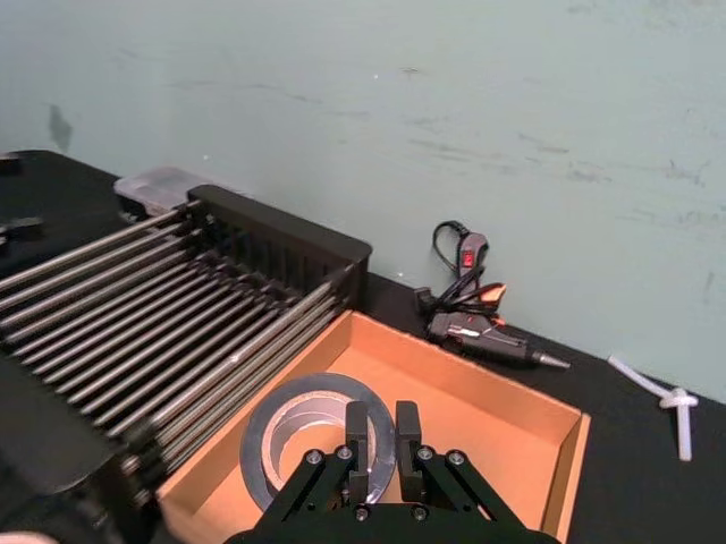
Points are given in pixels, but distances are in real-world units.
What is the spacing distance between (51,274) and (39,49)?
0.488 meters

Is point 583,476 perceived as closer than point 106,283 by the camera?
Yes

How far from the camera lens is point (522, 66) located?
1.099 feet

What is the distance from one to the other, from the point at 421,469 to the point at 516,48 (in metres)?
0.312

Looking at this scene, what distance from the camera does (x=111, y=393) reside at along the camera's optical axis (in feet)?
1.102

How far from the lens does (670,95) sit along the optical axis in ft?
0.970

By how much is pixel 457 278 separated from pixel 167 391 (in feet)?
0.863

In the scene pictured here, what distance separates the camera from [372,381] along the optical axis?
373 mm

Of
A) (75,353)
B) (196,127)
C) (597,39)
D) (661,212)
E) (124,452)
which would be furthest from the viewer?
(196,127)

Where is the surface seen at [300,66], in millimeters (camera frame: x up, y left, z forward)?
(212, 66, 443)

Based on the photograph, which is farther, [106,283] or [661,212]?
[106,283]

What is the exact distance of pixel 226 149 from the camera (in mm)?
552

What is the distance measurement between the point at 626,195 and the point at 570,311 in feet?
0.382

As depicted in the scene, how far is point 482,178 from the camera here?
39.2cm

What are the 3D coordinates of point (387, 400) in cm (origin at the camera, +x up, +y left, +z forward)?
(-9.8, -1.7, 35.7)

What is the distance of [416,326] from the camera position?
43.8 cm

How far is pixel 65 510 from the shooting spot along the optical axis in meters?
0.271
